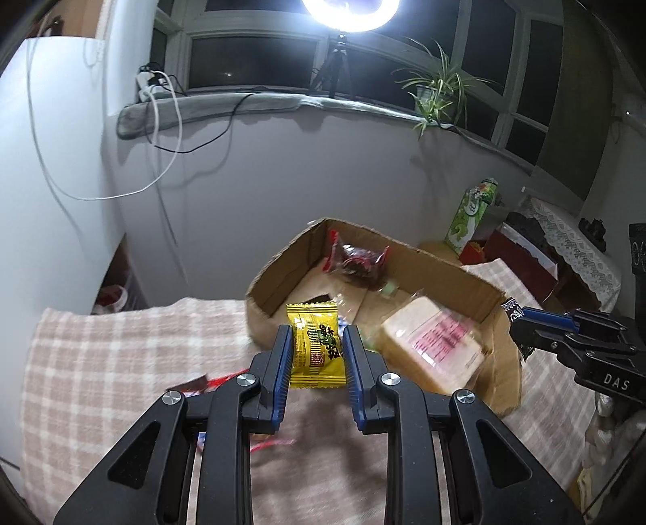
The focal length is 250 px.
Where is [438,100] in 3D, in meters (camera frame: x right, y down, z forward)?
(0.307, -0.428, 0.472)

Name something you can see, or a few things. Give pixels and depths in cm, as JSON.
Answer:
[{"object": "yellow candy packet", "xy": [316, 347], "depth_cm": 11.2}, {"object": "wrapped sandwich bread", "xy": [435, 343], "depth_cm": 19.8}, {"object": "red packet", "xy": [355, 263], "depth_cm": 28.0}, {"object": "pink checked cloth", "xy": [121, 355], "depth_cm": 18.2}, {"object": "green carton", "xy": [472, 210], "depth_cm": 76.7}, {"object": "open cardboard box", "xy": [274, 278], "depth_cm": 23.9}]

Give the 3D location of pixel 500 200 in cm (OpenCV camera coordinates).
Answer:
(73.3, -27.6, 77.6)

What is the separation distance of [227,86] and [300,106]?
0.836 metres

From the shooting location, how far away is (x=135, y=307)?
59.9cm

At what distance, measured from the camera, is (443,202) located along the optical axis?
0.790 m

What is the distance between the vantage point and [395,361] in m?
0.214

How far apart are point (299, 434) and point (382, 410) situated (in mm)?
145

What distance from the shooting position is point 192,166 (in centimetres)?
49.0

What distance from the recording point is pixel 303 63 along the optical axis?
37.84 inches

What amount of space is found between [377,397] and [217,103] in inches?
22.36

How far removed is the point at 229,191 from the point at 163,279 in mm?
358

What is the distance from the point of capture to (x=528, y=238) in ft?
2.414

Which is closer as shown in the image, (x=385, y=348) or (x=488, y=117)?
(x=385, y=348)

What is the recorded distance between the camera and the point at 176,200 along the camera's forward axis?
1.730ft

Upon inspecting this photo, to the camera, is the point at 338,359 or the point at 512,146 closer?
the point at 338,359

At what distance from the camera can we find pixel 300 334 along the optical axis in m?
0.115
